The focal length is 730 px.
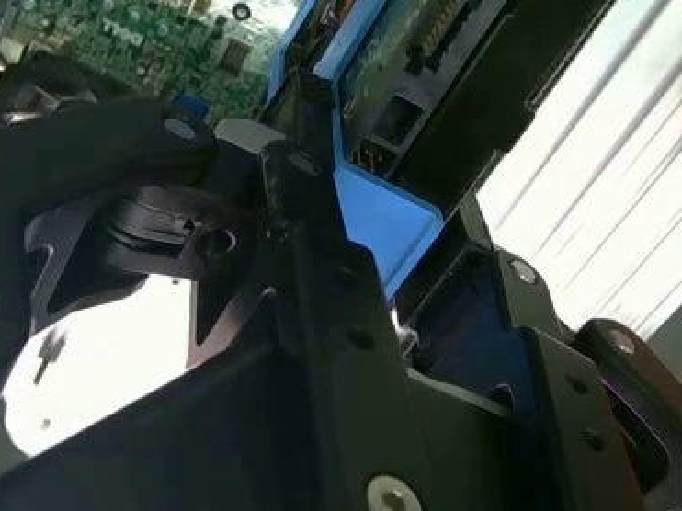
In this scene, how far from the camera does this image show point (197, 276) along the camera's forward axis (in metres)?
0.114

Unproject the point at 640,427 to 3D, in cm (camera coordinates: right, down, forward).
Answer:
(4.5, 2.6, 11.4)

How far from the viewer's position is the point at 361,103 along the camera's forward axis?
139mm

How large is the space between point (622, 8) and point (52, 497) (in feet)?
1.586

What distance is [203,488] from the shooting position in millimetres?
70

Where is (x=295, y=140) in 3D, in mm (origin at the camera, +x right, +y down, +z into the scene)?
(-8, -21, 129)

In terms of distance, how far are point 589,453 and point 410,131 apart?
0.065 meters

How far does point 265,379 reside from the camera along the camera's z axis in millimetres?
85

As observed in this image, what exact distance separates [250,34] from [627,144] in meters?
0.277

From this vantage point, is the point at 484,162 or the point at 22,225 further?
the point at 484,162

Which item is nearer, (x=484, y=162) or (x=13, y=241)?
(x=13, y=241)

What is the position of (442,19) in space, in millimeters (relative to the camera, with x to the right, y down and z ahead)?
(17, -41, 122)

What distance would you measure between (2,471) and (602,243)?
1.801ft

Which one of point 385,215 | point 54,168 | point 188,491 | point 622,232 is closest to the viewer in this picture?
point 188,491

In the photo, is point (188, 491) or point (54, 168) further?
point (54, 168)

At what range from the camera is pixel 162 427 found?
7.3 centimetres

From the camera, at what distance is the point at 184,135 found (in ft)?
0.368

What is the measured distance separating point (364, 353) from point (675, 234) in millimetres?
541

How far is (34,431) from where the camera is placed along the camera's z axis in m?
0.670

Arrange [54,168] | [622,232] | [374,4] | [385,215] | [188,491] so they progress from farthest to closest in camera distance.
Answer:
[622,232] > [374,4] > [385,215] > [54,168] > [188,491]

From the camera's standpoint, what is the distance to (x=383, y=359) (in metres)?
0.084

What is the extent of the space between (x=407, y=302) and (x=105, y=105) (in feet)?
0.214

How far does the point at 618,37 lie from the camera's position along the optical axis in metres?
0.472
